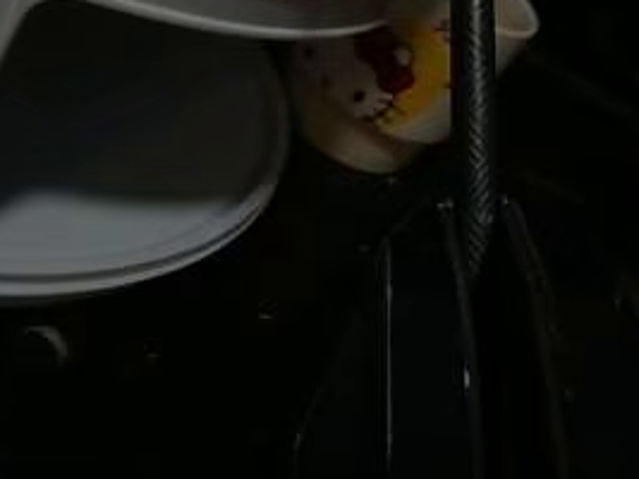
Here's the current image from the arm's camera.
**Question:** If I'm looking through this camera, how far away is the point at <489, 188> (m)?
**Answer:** The depth of the point at <489, 188> is 0.105 meters.

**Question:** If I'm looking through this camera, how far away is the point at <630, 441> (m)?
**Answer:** The depth of the point at <630, 441> is 0.073 meters.

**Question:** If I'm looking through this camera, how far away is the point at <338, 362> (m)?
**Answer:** The depth of the point at <338, 362> is 0.082 meters.

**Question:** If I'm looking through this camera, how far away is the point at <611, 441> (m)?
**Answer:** The depth of the point at <611, 441> is 0.072 meters.

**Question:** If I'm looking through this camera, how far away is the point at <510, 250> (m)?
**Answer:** The depth of the point at <510, 250> is 0.090 meters.

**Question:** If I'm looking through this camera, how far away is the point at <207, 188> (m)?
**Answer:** The depth of the point at <207, 188> is 0.283 meters.

